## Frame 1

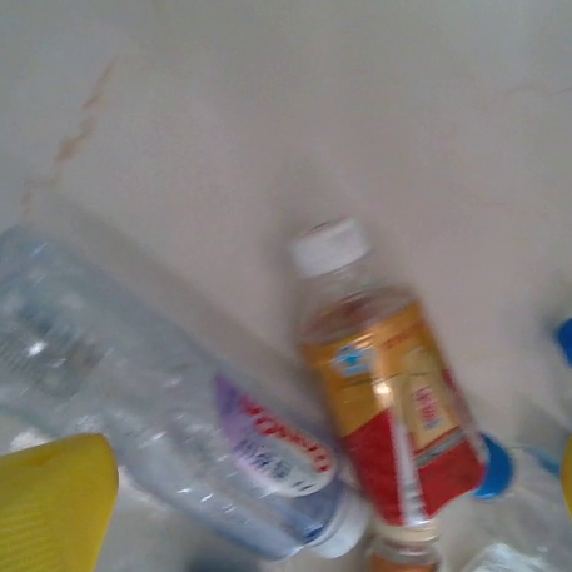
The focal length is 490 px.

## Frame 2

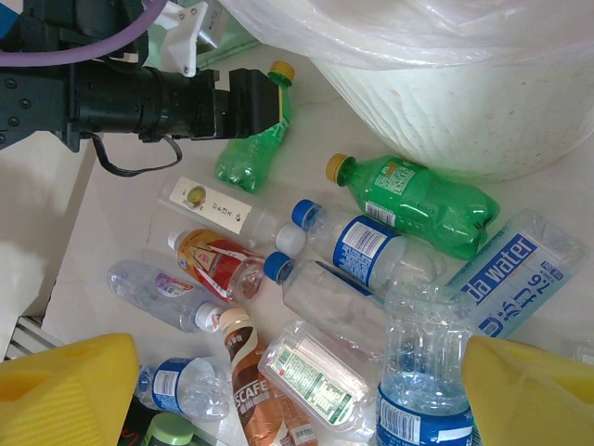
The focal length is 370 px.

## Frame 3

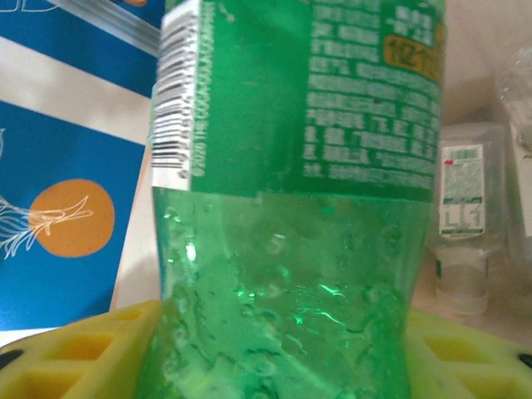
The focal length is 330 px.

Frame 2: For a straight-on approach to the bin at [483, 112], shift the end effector 10.2 cm right and 3.6 cm up.
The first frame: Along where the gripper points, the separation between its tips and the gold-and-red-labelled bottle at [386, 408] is 8.4 cm.
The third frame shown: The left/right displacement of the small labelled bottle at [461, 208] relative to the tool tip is 14.8 cm right.
